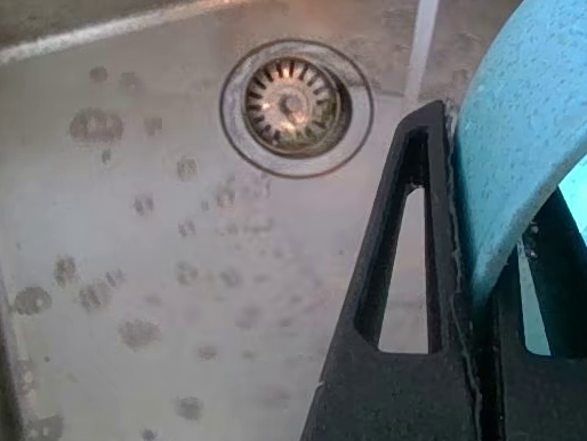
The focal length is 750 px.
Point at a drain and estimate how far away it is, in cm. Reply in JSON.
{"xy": [297, 94], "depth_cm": 61.0}
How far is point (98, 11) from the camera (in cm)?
57.0
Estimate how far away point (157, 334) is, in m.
0.522
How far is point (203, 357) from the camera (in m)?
0.521
